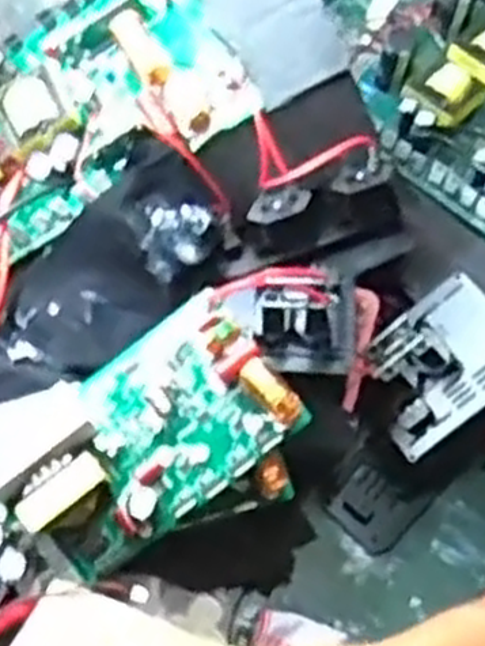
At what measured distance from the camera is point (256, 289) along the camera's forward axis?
1.972ft

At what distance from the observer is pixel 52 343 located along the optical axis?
629 mm

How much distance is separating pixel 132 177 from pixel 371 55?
288mm

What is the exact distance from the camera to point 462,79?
779 mm

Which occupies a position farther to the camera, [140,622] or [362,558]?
[362,558]

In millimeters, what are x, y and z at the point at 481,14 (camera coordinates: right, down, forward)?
(188, -243, 838)

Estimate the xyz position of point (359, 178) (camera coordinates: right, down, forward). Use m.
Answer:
(0.074, -0.091, 0.662)

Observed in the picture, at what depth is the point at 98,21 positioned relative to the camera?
0.639 metres

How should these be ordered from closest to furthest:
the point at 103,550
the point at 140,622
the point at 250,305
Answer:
1. the point at 140,622
2. the point at 103,550
3. the point at 250,305

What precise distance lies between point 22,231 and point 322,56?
0.707 ft

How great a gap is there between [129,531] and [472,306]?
26.5 cm

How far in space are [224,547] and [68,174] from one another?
0.254 meters

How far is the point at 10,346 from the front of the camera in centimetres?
64.1

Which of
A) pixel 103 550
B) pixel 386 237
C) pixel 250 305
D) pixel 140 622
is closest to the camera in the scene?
pixel 140 622

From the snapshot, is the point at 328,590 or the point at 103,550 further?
the point at 328,590

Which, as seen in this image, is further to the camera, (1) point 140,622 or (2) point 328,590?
(2) point 328,590

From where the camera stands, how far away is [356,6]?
0.831 meters

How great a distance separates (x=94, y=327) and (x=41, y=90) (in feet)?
0.497

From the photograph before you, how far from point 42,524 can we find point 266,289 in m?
0.190

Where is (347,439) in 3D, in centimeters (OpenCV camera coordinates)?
(6.4, 7.2, 63.0)

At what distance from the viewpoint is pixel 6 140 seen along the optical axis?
63.6 centimetres

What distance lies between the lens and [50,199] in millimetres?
635

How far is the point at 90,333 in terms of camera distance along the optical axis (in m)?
0.631
